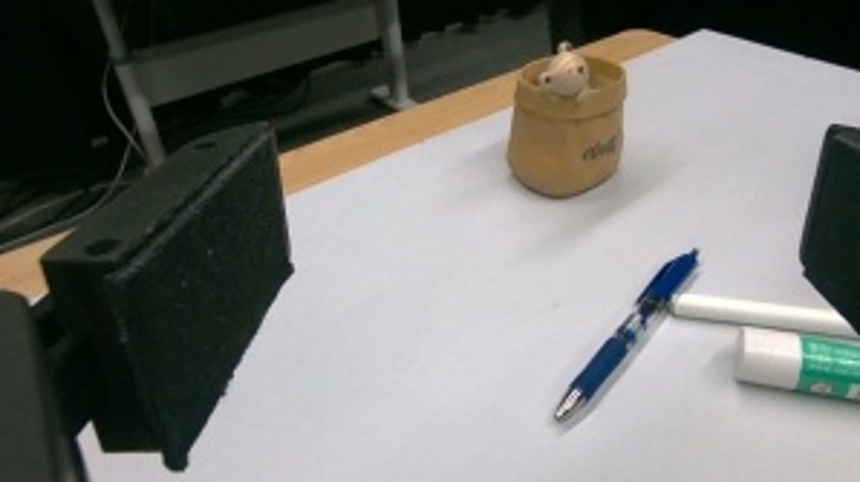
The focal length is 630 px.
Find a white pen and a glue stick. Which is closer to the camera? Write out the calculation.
White pen: pixel (728, 310), depth ≈ 33.9 cm
Glue stick: pixel (806, 365), depth ≈ 28.4 cm
Compare the depths: 28.4 < 33.9
Closer to the camera: glue stick
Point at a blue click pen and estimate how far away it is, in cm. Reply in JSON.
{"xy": [619, 347], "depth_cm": 31.2}
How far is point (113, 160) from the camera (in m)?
1.720
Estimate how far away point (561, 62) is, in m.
0.396
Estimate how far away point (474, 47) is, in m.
2.537
